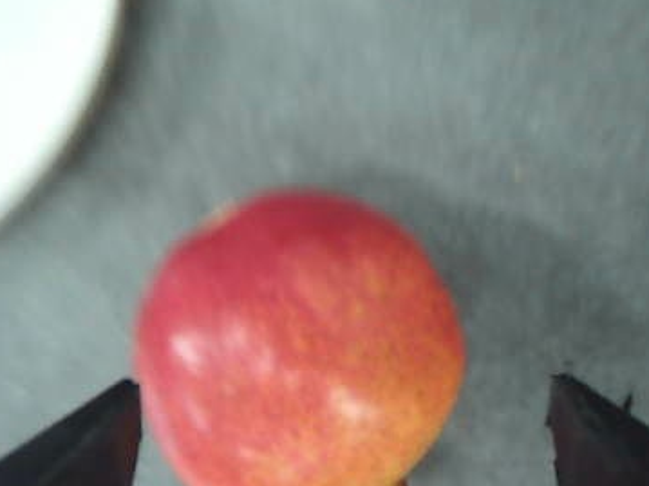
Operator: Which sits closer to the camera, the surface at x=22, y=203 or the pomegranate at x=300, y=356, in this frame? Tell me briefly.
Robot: The pomegranate at x=300, y=356 is the nearer one.
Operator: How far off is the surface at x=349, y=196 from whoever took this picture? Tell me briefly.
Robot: Looks like 24.3 cm.
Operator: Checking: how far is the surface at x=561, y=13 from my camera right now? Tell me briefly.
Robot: Roughly 23.4 cm.
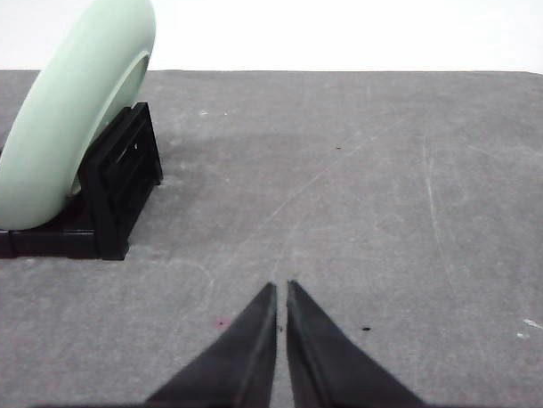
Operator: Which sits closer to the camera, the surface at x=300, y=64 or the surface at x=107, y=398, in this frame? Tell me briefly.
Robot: The surface at x=107, y=398 is the nearer one.
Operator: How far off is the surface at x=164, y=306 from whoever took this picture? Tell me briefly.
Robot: Looks like 26.4 cm.
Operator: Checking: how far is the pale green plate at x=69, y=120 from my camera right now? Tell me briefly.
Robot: Roughly 22.1 cm.
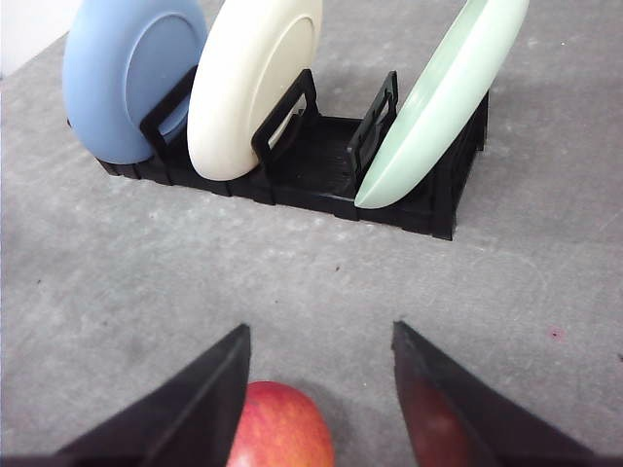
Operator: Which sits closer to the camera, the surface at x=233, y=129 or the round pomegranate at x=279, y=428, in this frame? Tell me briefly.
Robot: The round pomegranate at x=279, y=428 is the nearer one.
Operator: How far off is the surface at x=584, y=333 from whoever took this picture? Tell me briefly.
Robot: Looks like 27.9 cm.
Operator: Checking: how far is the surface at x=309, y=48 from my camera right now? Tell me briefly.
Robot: Roughly 39.9 cm.
